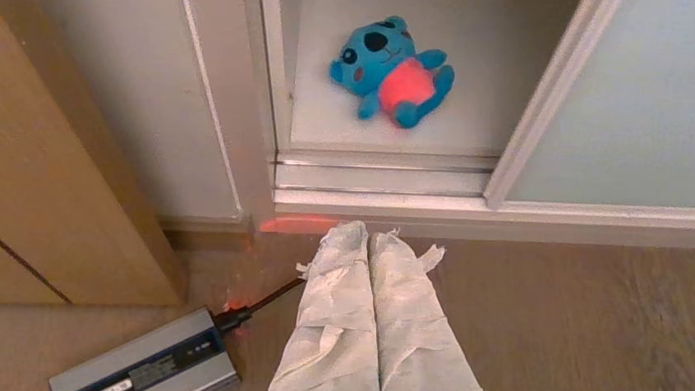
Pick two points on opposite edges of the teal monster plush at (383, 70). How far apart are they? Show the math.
Physical size ≈ 16.3 cm
Edges: (347, 41), (432, 110)
Size in the image = √((432 - 347)² + (110 - 41)²) = 109 px
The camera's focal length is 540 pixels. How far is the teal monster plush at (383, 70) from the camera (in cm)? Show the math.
Depth = focal length · physical size / size in the image = 540 · 16.3 / 109 = 80.8 cm
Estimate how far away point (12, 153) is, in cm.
43.9
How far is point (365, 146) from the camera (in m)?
0.800
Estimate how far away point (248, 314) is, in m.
0.751
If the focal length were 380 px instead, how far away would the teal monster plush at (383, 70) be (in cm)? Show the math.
Depth = focal length · physical size / size in the image = 380 · 16.3 / 109 = 56.8 cm
